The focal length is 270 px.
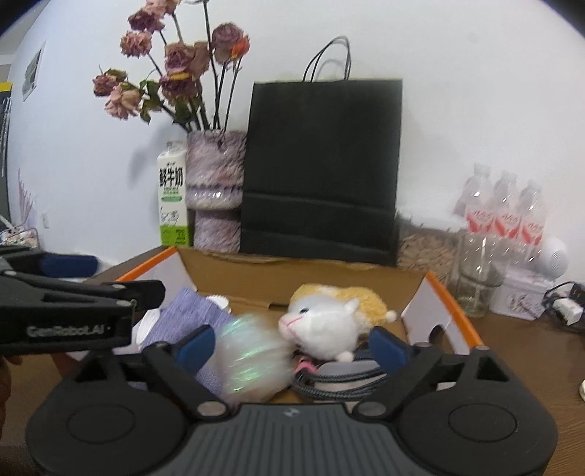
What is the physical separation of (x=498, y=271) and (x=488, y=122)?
0.276 m

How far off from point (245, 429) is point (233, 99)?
0.611 meters

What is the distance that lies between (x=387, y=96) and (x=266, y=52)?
310 mm

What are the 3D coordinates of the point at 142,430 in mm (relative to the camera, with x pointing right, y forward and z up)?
(-32, 43, -35)

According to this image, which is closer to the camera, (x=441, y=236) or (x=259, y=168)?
(x=441, y=236)

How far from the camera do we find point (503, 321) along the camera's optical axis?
0.318 m

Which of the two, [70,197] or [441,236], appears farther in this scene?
[70,197]

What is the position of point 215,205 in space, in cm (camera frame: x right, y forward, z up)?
(-13.8, 46.4, 10.4)

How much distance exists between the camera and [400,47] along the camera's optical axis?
0.362m

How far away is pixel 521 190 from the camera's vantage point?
14.13 inches

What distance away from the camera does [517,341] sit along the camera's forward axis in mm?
269

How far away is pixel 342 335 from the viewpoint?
196mm

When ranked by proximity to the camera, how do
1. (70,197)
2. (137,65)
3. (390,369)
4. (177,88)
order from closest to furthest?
(390,369) < (177,88) < (137,65) < (70,197)

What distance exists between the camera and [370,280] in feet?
1.012

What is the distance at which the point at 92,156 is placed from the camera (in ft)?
2.359

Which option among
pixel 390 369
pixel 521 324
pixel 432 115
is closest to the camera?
pixel 390 369

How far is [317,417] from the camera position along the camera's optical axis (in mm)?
54

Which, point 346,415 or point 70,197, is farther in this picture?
point 70,197

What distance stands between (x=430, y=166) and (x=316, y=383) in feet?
1.422

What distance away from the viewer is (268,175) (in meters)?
0.427

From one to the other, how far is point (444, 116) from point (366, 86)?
17.8 centimetres

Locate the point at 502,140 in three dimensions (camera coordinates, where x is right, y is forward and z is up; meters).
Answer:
(0.391, 0.356, 0.232)

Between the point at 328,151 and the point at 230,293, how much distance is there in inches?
9.89
